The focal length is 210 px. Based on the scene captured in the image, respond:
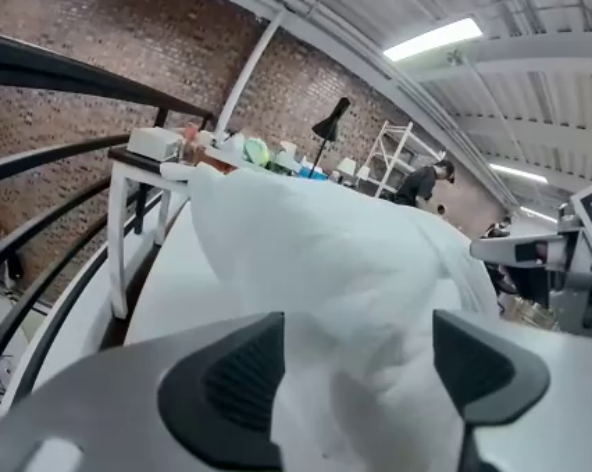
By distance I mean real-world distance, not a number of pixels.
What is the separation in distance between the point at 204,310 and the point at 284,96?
2.89 metres

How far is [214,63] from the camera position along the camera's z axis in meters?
2.12

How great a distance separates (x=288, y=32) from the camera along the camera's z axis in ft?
6.74

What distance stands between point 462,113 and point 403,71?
1729 mm

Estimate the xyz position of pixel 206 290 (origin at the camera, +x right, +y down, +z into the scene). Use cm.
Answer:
(-12.3, 7.4, 29.1)

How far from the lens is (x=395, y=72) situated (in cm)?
214.7

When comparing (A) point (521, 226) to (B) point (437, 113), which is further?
(A) point (521, 226)

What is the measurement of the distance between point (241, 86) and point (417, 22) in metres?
2.20

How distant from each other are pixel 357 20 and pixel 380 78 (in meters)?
0.93

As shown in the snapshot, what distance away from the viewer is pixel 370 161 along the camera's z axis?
308.8 cm

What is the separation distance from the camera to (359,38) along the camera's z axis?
180.8 cm

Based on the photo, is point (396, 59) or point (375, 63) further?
point (375, 63)

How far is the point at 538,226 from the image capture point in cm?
313.2

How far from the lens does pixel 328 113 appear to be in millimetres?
2650

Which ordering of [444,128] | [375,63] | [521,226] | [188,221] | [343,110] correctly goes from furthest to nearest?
1. [521,226]
2. [444,128]
3. [375,63]
4. [343,110]
5. [188,221]

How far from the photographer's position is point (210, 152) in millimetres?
674

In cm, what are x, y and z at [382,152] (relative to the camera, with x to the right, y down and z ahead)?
(125.2, -126.4, 278.6)

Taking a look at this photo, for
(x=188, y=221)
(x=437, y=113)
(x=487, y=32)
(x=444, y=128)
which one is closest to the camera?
(x=188, y=221)

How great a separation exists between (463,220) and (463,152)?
76.21 inches

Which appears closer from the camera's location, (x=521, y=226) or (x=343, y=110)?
(x=343, y=110)

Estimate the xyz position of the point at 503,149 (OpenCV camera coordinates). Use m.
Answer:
(4.234, -1.790, 2.754)

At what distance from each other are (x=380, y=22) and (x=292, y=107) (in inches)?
63.51

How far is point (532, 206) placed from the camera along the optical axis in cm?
328.1
